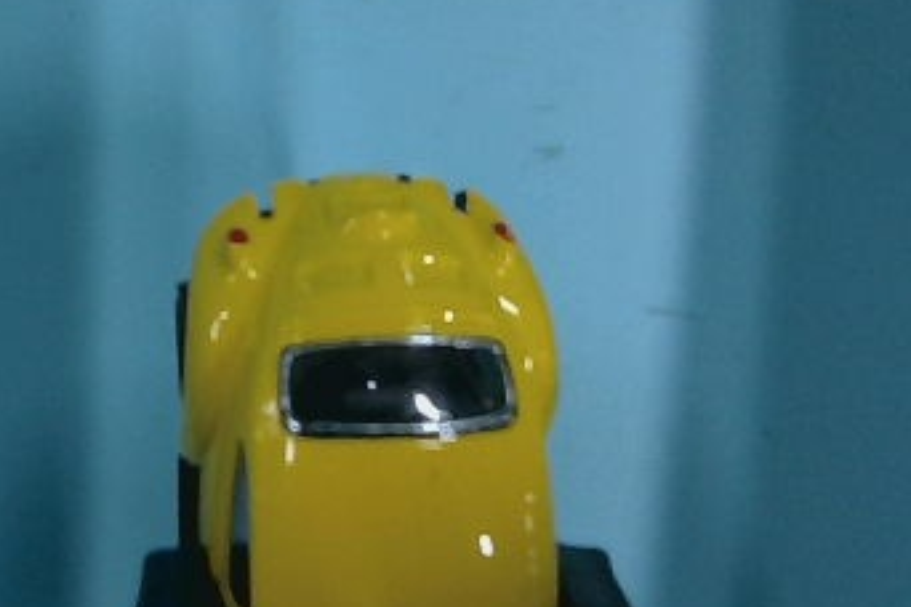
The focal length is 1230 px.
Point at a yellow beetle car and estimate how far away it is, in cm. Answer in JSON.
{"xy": [368, 336], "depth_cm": 13.7}
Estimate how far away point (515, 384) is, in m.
0.14
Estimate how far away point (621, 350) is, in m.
0.21
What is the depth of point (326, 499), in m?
0.13
